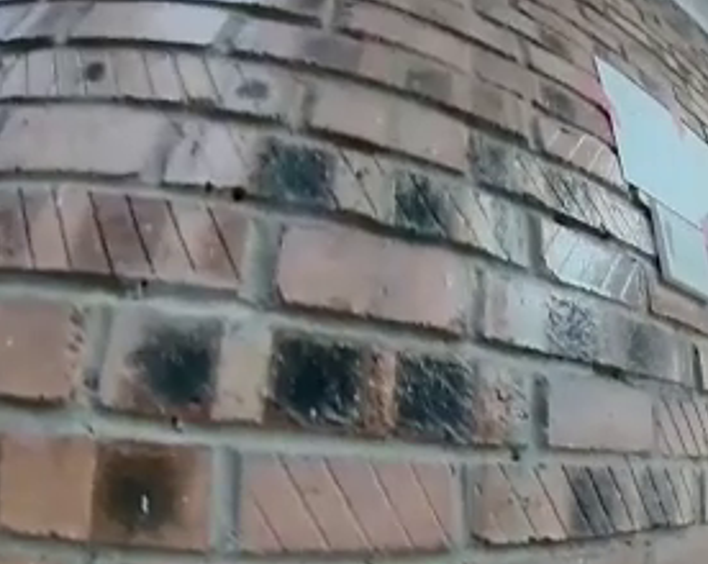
1. I'd like the distance from the camera to the spot at <652, 421>. [centimetres] Tell me briefly.
Roughly 23.2 cm from the viewpoint.
2. distance from camera to the spot at <522, 260> (centimetres)? Tell me briefly.
About 25.9 cm from the camera.
3. Next, the distance between the spot at <652, 421> and the spot at <239, 73>. [centimetres] Tell me briefly.
Roughly 39.4 cm in a straight line.
4. How far is the spot at <522, 260> away from the spot at <424, 414> (centimetres)? Answer in a sentence.
My estimate is 13.3 cm.
5. Which is farther away in this picture, the spot at <239, 73> or the spot at <424, 414>? Answer in a sentence.
The farther one is the spot at <239, 73>.
6. how far between the spot at <514, 470> and the spot at <83, 539>
[centimetres] Tell me briefly.
Just about 23.0 cm.
7. What's the camera's distance to the spot at <83, 539> (centimetres)? Tell me briefly.
Looks like 14.0 cm.
